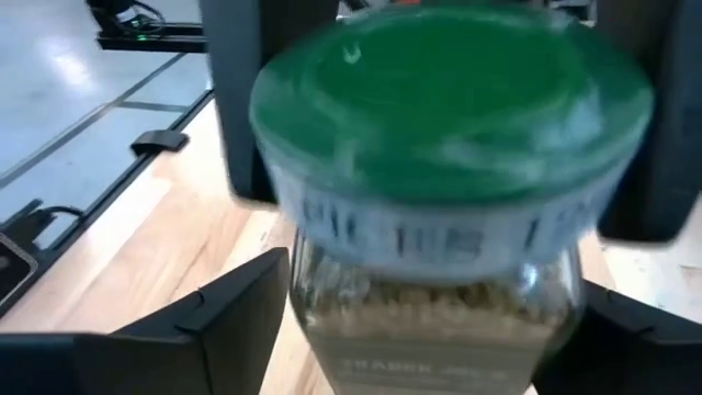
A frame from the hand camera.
What's the left/right, up/down, in/out move that gets the jaws onto the spice jar at (450,116), in centimetres?
right by 0.3 centimeters / up by 4.9 centimeters / back by 4.7 centimeters
